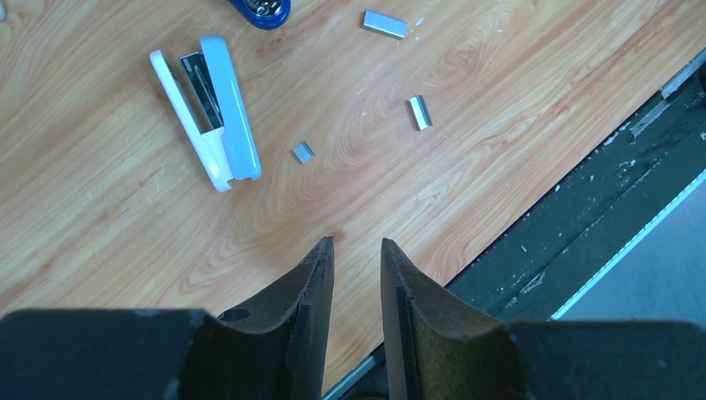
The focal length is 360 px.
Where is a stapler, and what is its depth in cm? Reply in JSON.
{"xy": [224, 143], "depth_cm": 25.7}
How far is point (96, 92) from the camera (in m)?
0.255
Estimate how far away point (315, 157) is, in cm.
30.4
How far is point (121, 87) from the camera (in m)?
0.258
